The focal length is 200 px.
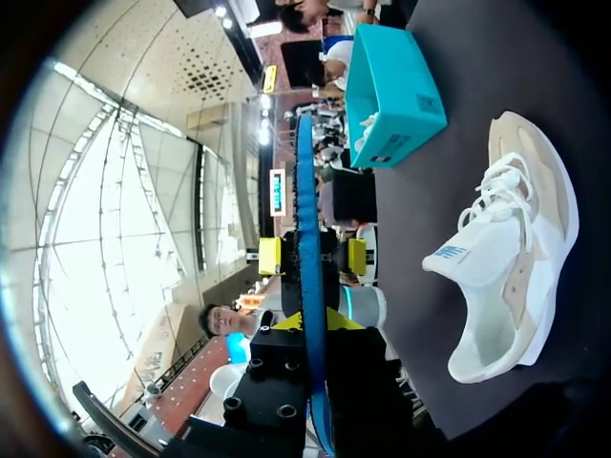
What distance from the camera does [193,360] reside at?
2.836m

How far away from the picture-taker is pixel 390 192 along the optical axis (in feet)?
2.198

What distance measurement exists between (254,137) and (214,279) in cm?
509.2

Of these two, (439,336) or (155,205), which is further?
(155,205)

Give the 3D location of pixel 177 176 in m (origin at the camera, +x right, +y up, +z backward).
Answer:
(-4.207, 1.744, -4.701)

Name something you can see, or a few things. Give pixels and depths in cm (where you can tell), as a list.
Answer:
- insole [305,209]: 8.0 cm
- shoe [516,248]

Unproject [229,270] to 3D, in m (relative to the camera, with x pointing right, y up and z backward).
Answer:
(-3.213, -1.288, -6.660)

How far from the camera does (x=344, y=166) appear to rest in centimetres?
259.4

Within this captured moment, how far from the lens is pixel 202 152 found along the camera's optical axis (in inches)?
216.24

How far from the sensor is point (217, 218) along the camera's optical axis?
611.6 centimetres

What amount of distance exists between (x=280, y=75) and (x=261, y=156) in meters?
3.036

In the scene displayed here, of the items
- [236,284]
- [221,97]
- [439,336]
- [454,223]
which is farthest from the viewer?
[236,284]

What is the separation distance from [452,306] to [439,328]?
76mm

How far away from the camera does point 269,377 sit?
0.062 meters

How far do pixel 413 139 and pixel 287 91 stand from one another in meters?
6.620

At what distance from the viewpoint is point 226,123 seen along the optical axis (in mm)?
5268

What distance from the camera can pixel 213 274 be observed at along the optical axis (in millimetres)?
6000

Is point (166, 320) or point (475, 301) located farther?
point (166, 320)
